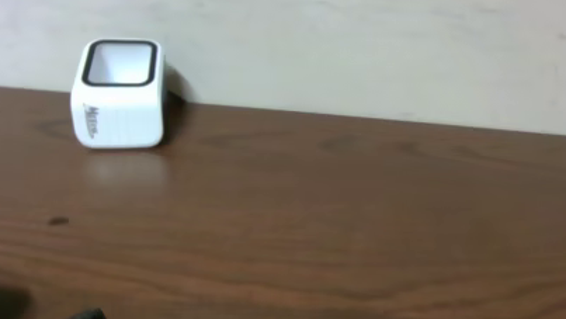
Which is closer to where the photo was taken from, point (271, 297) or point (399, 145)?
point (271, 297)
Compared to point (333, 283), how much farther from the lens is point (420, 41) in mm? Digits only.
216
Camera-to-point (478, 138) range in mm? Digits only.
544
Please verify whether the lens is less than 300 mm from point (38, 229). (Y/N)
N
